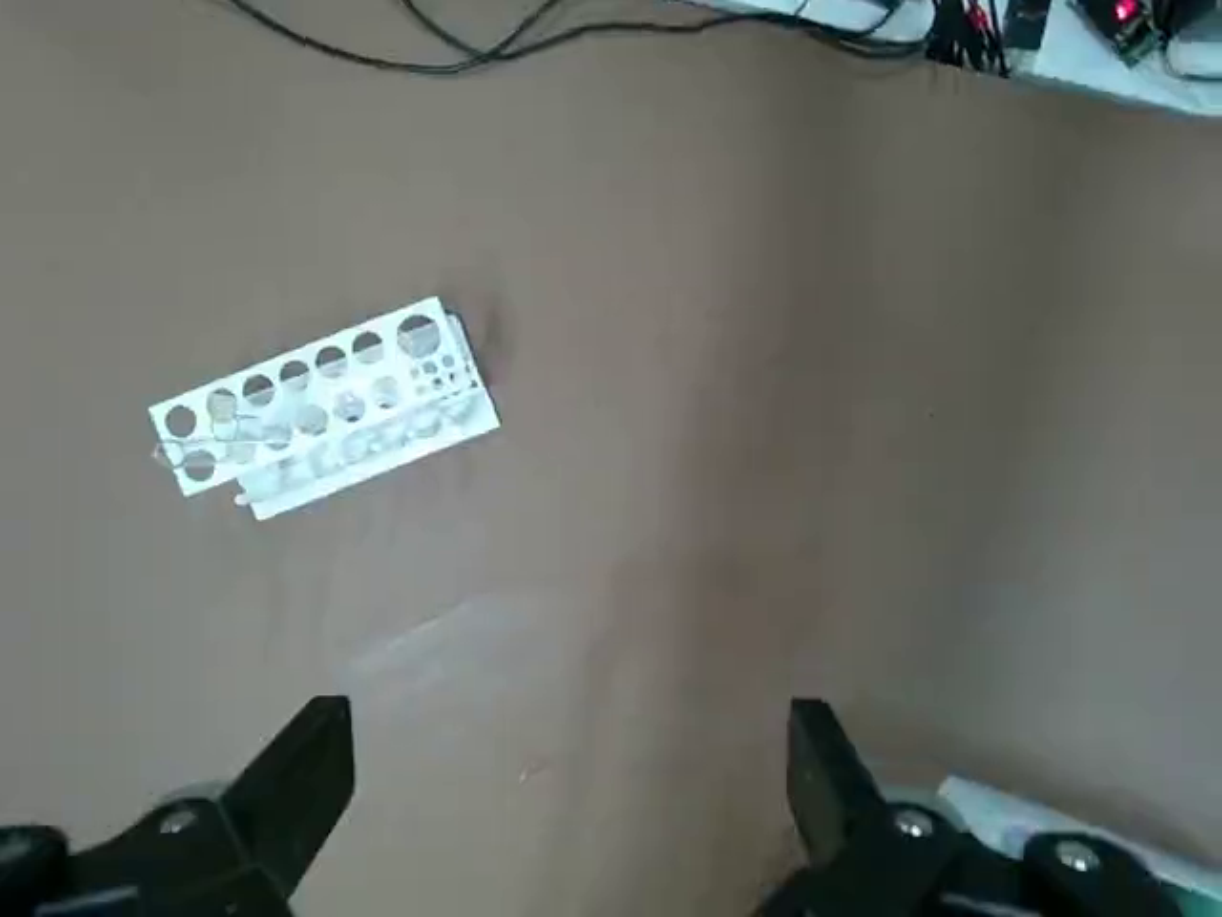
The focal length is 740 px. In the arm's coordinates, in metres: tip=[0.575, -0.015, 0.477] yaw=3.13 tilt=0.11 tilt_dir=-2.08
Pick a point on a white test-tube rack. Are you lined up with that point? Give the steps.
White test-tube rack: pixel (316, 405)
Where the gripper would land: (584, 511)
Error right in the image ≈ -0.190 m
Error up in the image ≈ 0.085 m
Image right, in the arm's axes = (cos(yaw), sin(yaw)) = (cos(3.13), sin(3.13)) = (-1.000, 0.012)
Image up, in the arm's axes = (-sin(yaw), cos(yaw)) = (-0.012, -1.000)
Move = error right × image right + error up × image up = -0.190 × (-1.000, 0.012) + 0.085 × (-0.012, -1.000) = (0.189, -0.087) m
Target = tip + move = (0.575, -0.015) + (0.189, -0.087) = (0.764, -0.102) m
Length of the move = √(0.189² + (-0.087)²) = 0.208 m
Lined up (within 0.02 m)? 0.208 ≥ 0.02, so no
